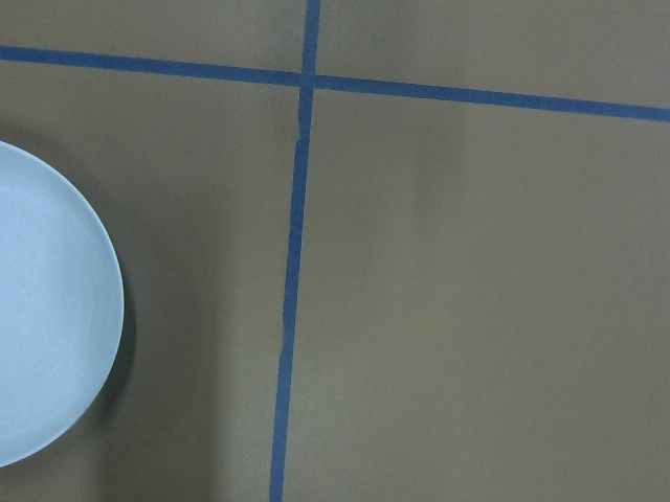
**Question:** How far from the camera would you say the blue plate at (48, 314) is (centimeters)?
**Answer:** Approximately 34.9 centimeters.

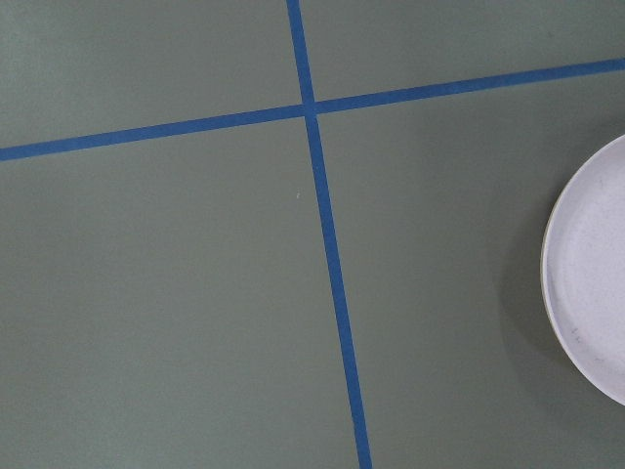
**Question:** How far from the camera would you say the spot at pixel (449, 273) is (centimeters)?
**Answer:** Approximately 36.7 centimeters.

